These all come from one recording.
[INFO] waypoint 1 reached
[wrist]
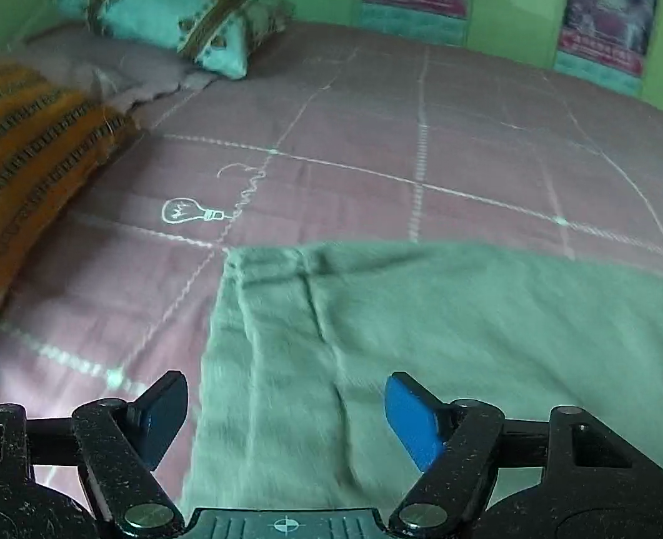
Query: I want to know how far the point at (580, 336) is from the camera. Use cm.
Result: 31.2 centimetres
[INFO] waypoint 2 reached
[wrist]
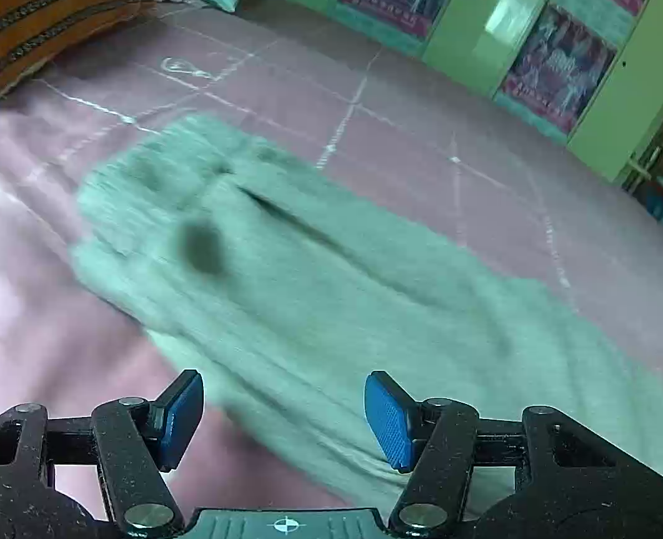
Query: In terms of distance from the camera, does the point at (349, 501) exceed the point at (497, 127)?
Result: No
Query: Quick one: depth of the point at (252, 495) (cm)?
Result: 15.0 centimetres
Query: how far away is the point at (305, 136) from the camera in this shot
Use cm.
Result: 43.9 centimetres
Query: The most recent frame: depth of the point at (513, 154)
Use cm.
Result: 79.5 centimetres
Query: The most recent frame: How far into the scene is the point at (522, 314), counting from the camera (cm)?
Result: 32.8 centimetres
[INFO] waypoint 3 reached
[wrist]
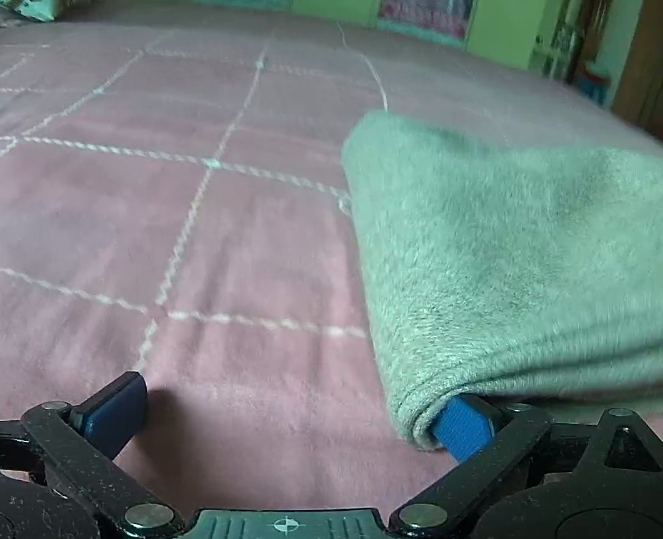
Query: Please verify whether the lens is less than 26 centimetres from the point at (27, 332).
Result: Yes
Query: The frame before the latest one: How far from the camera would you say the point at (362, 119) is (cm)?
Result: 55.0 centimetres
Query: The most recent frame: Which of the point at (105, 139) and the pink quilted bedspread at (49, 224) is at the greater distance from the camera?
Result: The point at (105, 139)
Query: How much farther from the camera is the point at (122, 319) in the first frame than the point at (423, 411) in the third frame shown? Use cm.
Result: 15.7 centimetres
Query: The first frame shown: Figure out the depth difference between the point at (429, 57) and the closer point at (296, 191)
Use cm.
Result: 48.5 centimetres
